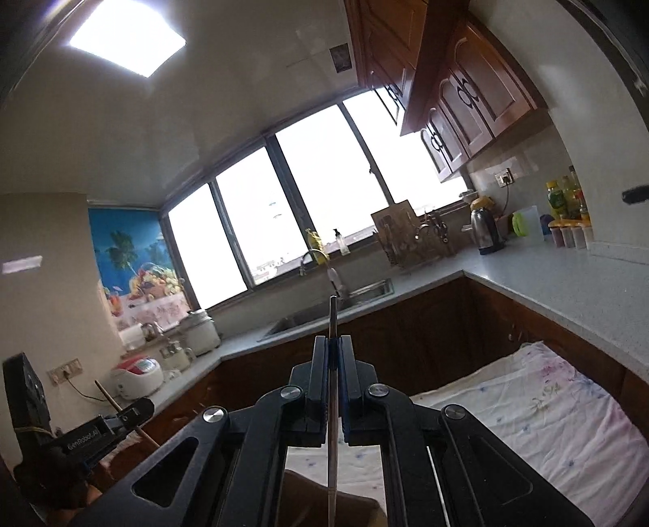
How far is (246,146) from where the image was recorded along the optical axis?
1873 mm

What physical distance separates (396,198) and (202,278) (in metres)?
1.864

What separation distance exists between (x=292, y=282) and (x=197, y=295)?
107.8cm

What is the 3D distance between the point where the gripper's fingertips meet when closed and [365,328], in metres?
1.080

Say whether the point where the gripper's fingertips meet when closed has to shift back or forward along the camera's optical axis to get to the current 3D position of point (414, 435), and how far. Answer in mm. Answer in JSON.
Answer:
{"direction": "back", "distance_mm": 75}

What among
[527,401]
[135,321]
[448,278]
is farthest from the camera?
[135,321]

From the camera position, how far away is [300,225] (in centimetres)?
190.1

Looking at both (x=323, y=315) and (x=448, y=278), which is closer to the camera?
(x=448, y=278)

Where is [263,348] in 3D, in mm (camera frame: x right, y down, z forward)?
(-362, 386, 1292)

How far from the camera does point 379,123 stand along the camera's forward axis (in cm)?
168.4

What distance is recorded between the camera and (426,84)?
86.2 cm

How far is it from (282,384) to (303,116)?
198.2cm

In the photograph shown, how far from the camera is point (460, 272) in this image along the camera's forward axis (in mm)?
1043

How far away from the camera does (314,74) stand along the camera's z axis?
1294mm

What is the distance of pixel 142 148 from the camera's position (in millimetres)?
1179

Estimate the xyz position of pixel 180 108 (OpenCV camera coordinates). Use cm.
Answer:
(-91.5, -104.1, 106.0)

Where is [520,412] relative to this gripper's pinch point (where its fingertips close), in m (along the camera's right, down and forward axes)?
(0.301, 0.176, 0.136)

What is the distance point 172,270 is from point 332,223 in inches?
62.23

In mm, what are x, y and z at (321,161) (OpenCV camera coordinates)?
(-63, -924, 1825)

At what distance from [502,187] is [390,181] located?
842mm

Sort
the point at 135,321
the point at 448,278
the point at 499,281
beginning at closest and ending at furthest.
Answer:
the point at 499,281
the point at 448,278
the point at 135,321

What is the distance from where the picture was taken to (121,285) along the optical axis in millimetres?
1426

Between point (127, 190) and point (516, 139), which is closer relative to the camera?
point (516, 139)

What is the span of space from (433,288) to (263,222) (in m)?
1.462

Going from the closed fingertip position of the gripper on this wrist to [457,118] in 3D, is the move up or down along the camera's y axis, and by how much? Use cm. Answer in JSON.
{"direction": "up", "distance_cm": 78.5}

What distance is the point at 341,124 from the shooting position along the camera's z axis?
174.5cm

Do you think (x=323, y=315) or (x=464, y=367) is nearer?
(x=464, y=367)
